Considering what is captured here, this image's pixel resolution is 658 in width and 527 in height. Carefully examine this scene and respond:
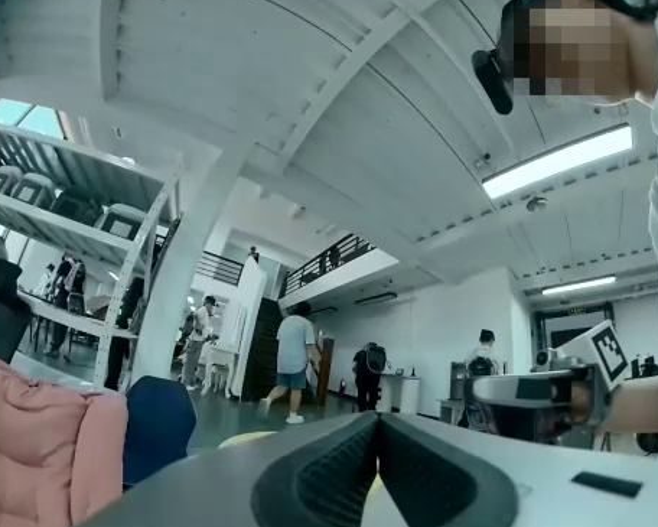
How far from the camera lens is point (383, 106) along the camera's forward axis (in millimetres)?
1541

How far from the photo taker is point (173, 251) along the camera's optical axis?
57.71 inches

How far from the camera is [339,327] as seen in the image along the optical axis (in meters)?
5.748

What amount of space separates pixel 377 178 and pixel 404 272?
83.31 inches

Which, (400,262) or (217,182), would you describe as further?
(400,262)

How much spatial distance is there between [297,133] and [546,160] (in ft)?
6.191

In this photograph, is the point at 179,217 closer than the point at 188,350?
Yes

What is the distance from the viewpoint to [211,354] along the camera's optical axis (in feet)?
10.537

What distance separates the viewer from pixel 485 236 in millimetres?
2446

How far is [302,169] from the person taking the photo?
7.603 feet

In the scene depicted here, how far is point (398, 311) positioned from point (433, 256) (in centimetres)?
176.2

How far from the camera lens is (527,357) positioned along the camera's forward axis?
2.542m

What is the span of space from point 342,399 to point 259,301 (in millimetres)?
2784

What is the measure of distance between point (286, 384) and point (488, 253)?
341.2cm

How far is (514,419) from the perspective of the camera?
13.0 centimetres

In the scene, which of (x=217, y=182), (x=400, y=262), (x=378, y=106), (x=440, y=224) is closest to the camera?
(x=378, y=106)

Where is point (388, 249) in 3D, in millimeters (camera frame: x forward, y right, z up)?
(2874, 793, 208)

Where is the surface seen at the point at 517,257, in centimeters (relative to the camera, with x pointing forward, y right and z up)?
(259.5, 282.4, 21.2)

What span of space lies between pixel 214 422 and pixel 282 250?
7194mm

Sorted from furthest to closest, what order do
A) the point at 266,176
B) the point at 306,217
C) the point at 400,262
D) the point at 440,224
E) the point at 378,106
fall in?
the point at 306,217 > the point at 400,262 > the point at 440,224 > the point at 266,176 > the point at 378,106

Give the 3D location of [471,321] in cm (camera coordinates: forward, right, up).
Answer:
(290.3, 224.9, -86.7)

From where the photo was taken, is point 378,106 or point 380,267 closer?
point 378,106

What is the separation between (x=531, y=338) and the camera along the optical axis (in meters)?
3.270
